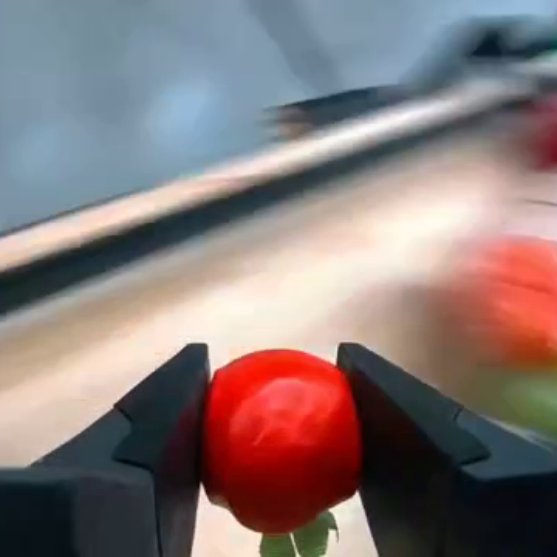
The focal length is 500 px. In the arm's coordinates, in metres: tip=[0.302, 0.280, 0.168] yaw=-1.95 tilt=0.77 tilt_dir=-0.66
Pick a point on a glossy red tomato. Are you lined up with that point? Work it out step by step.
Glossy red tomato: pixel (279, 441)
Going straight down, the gripper lands at: (278, 370)
Error right in the image ~ -0.009 m
Error up in the image ~ -0.016 m
Image right, in the arm's axes = (cos(yaw), sin(yaw)) = (cos(-1.95), sin(-1.95)) = (-0.370, -0.929)
Image up, in the arm's axes = (-sin(yaw), cos(yaw)) = (0.929, -0.370)
Move = error right * image right + error up * image up = -0.009 * (-0.370, -0.929) + (-0.016) * (0.929, -0.370) = (-0.012, 0.014) m
Target = tip + move = (0.302, 0.280) + (-0.012, 0.014) = (0.290, 0.294) m
Length of the move = sqrt((-0.012)**2 + 0.014**2) = 0.018 m
Lined up (within 0.02 m)? 0.018 < 0.02, so yes
